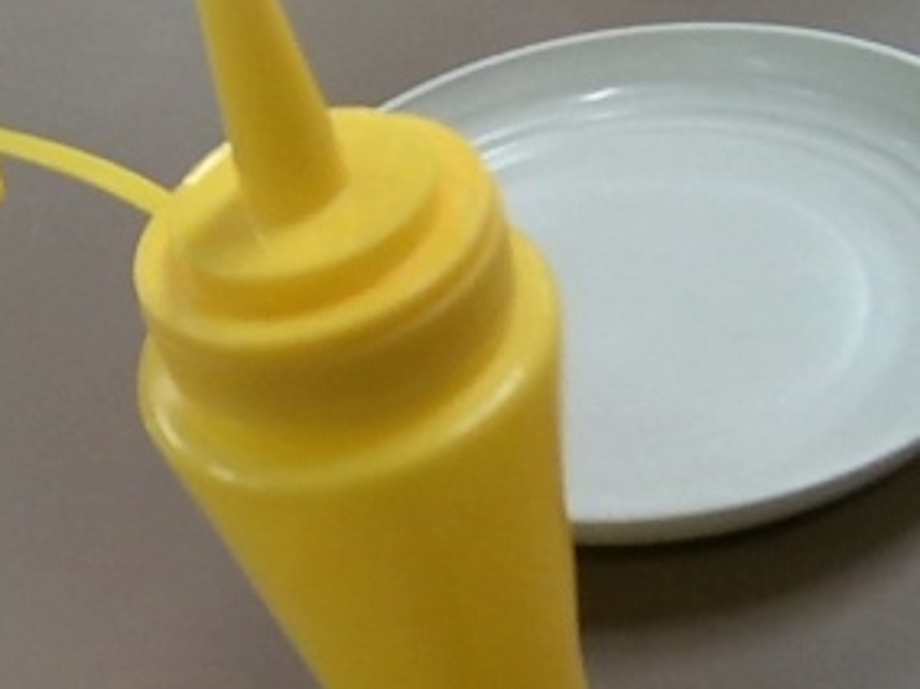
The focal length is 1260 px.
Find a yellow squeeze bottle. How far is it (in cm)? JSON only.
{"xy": [349, 313], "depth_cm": 11.3}
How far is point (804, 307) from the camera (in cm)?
30.9
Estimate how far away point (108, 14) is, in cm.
54.4
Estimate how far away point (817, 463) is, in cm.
26.9
